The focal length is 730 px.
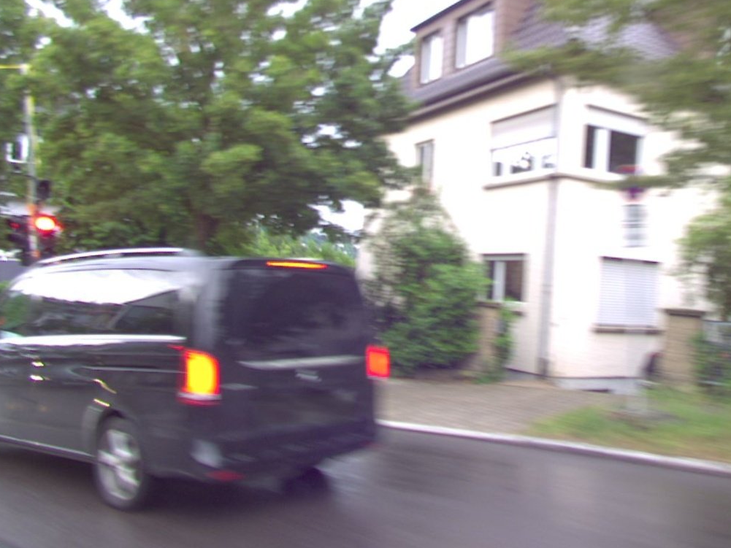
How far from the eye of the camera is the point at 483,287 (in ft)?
44.0

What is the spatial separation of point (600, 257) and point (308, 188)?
20.0 ft

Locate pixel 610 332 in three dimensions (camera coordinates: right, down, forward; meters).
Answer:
(5.12, 1.18, 14.68)

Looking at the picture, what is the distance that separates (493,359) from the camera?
13.5 meters

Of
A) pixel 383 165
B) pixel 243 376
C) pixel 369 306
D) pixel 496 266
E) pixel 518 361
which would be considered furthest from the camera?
pixel 496 266

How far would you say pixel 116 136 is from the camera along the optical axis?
40.8 ft

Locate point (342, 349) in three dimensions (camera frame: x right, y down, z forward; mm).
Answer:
(-174, 580, 5807)

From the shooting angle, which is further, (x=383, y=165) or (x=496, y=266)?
(x=496, y=266)

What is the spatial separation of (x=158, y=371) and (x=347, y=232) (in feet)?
29.3

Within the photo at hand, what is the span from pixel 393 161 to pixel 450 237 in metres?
2.69

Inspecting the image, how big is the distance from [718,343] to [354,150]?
6800mm

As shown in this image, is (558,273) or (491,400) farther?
(558,273)

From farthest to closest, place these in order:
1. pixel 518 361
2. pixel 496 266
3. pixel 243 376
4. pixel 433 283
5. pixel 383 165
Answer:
pixel 496 266, pixel 518 361, pixel 433 283, pixel 383 165, pixel 243 376

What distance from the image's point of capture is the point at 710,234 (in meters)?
11.3

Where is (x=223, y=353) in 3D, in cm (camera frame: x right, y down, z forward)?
(-91, 51, 497)

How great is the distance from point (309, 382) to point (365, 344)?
63 centimetres

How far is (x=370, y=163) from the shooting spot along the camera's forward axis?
12765 millimetres

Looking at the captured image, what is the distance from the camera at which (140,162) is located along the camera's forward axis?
12.0 meters

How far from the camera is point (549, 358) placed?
14.2 m

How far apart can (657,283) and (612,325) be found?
1590 millimetres

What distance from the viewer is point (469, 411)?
10.1 m

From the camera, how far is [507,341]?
13.6 metres

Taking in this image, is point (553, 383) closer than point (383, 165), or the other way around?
point (383, 165)
